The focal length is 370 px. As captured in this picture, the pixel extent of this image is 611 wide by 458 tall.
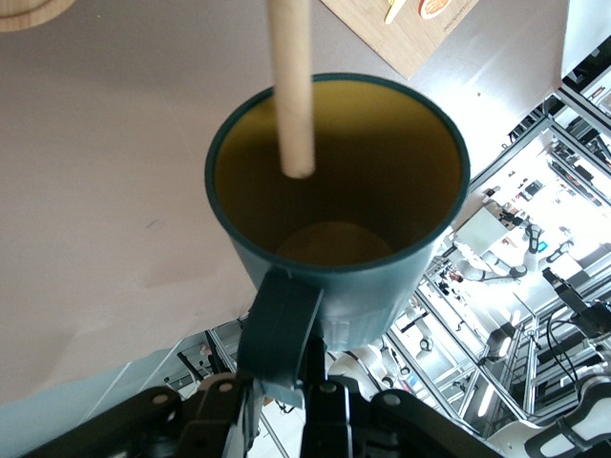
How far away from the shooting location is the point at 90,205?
1.405ft

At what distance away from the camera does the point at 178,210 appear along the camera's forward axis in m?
0.541

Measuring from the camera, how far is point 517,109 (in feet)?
4.216

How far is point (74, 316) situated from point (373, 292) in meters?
0.630

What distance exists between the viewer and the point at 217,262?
76.1cm

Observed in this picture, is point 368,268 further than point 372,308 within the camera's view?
No

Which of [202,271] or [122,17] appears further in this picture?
[202,271]

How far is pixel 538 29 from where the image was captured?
834 millimetres

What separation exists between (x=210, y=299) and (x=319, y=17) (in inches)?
26.79

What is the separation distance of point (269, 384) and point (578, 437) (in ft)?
3.067

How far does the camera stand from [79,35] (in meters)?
0.284

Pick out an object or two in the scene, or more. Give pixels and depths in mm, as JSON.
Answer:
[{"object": "bamboo peg", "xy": [290, 86], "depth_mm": 103}]

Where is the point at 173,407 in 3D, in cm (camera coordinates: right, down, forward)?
(-4.1, 5.2, 11.0)

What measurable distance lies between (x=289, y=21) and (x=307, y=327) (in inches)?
3.14

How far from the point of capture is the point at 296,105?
11.3 cm

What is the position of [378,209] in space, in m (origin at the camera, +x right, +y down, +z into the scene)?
(0.035, -0.012, 0.186)

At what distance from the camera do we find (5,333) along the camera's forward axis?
1.703ft

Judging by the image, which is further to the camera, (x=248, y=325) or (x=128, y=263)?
(x=128, y=263)
